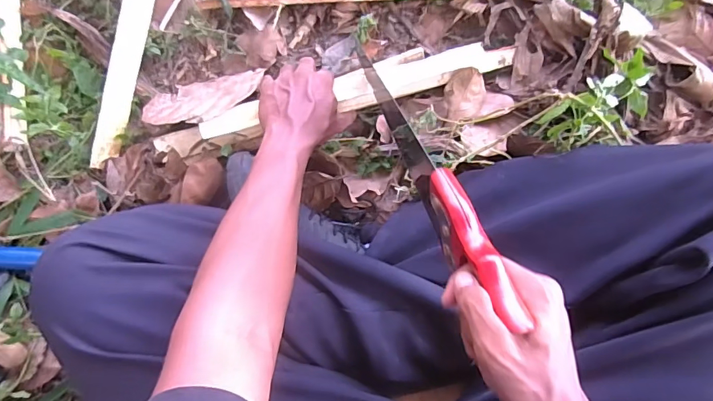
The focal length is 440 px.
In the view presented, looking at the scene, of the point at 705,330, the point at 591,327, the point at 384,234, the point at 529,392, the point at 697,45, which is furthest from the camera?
the point at 697,45

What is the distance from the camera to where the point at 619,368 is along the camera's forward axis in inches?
14.87

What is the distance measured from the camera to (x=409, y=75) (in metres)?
0.56

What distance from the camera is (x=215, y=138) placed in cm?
53.4

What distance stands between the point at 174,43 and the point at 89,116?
14.2 cm

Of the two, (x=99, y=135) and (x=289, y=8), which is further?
(x=289, y=8)

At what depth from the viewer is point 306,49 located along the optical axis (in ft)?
1.98

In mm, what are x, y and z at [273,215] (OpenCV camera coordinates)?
(-70, 13, 372)

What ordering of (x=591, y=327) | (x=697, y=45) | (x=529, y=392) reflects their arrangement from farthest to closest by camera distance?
1. (x=697, y=45)
2. (x=591, y=327)
3. (x=529, y=392)

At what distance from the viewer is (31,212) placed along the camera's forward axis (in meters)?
0.53

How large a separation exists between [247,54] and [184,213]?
0.857 ft

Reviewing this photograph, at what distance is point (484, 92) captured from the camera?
0.56 meters

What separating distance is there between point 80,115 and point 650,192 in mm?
647

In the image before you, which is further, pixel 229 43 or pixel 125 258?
pixel 229 43

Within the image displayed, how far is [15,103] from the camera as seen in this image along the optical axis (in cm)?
52.7

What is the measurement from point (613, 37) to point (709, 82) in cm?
13.4

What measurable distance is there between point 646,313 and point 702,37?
443 millimetres

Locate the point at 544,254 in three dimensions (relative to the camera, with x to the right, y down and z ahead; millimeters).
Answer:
(178, 52, 415)

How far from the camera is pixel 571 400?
26.8cm

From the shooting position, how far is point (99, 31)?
1.854ft

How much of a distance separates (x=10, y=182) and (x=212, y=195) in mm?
234

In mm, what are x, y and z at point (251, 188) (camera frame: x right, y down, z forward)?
(-94, -11, 392)

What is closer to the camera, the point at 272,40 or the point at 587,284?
the point at 587,284
